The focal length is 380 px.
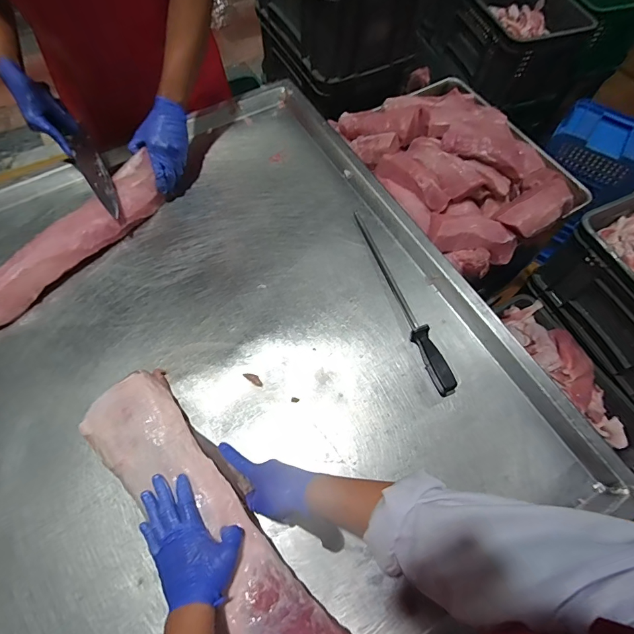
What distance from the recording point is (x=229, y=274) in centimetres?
77.6

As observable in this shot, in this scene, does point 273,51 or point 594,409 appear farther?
point 273,51

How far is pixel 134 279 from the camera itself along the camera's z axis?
76.6 cm

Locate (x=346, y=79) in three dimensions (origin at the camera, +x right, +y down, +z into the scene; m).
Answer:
(0.090, -0.718, 1.200)

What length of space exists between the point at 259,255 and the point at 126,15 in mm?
515

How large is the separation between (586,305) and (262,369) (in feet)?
3.061

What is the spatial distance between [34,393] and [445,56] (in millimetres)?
1844

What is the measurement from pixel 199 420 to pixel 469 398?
0.464m

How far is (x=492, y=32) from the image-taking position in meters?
1.375

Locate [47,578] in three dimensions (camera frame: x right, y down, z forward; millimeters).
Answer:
(-382, 374, 545)

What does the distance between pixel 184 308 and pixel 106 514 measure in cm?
35.9

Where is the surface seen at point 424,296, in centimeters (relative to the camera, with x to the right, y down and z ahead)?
(21.1, -3.8, 74.4)

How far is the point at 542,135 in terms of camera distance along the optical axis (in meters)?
1.691

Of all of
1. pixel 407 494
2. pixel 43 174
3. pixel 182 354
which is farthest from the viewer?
pixel 43 174

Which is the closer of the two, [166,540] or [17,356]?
[166,540]

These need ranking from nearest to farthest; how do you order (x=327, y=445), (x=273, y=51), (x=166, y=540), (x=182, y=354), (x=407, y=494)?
1. (x=407, y=494)
2. (x=166, y=540)
3. (x=327, y=445)
4. (x=182, y=354)
5. (x=273, y=51)

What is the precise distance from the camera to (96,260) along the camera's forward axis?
0.790 metres

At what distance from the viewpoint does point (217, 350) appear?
699mm

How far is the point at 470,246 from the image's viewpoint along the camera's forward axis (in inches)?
36.88

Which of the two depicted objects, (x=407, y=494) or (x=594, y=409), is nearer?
(x=407, y=494)

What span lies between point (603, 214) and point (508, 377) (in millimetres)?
932

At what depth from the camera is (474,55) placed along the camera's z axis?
4.892ft

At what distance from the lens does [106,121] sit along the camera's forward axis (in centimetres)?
90.2
